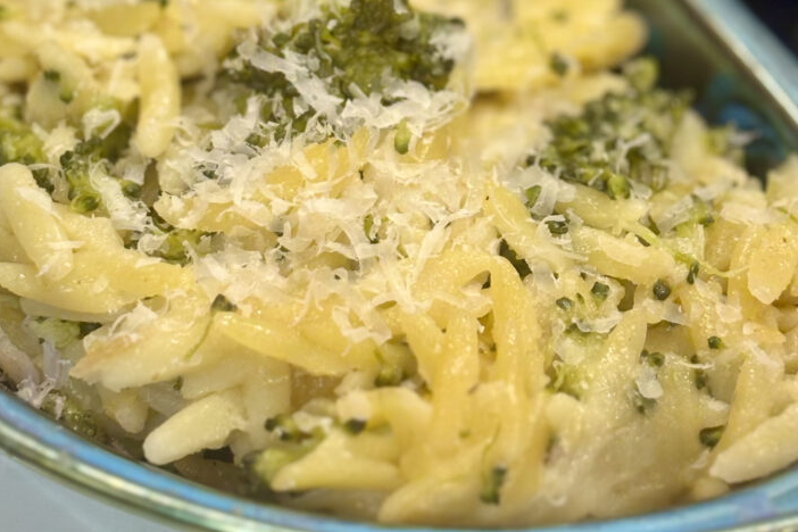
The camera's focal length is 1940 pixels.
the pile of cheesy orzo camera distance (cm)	17.9
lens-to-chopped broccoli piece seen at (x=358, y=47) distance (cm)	18.7
